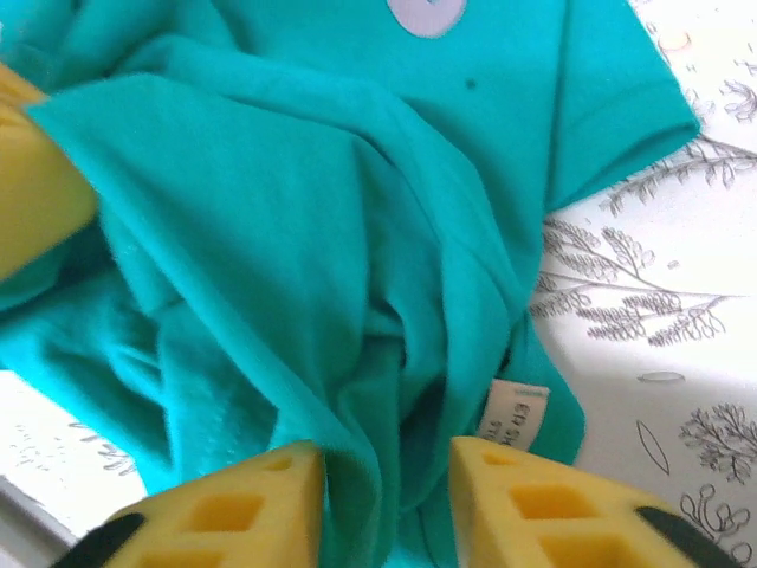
<question>Looking at this image, would you say the t-shirt at (327, 178) sits within 1 inch of the gripper's fingertips in a direct line?
A. No
B. Yes</question>
<answer>A</answer>
<question>Pretend the robot grabs the t-shirt at (327, 178) and brings it to the small white tag. Does the gripper carry it left or right in the frame?
A. left
B. right</question>
<answer>B</answer>
<question>Relative to the photo, should the t-shirt at (327, 178) be pushed down or up so it arrives at the small white tag?
A. up
B. down</question>
<answer>B</answer>
